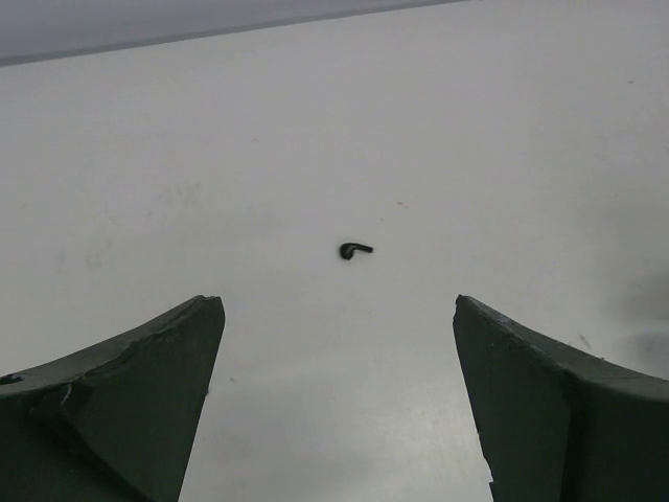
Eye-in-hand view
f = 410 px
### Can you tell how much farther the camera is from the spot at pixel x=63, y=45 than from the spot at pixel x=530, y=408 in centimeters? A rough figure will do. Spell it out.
forty-three centimetres

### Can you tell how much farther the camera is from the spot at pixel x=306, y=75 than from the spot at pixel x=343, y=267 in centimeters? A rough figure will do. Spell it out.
ten centimetres

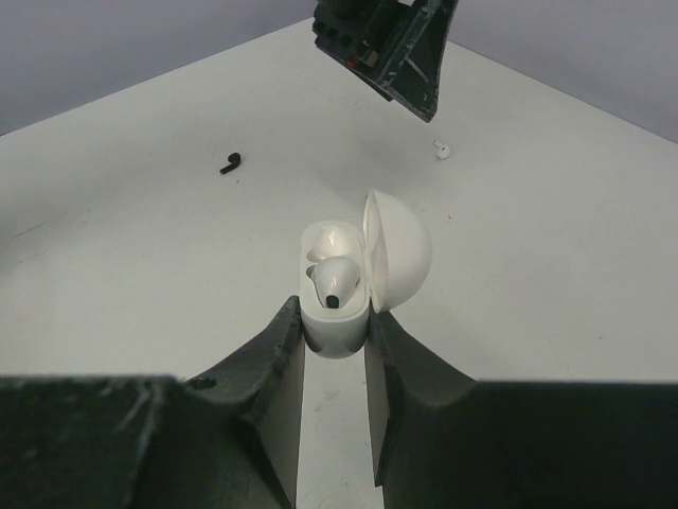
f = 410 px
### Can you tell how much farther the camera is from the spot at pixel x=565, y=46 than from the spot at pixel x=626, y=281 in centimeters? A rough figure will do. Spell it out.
eighteen centimetres

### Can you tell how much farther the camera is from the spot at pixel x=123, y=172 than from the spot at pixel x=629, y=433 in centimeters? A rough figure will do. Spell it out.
forty-five centimetres

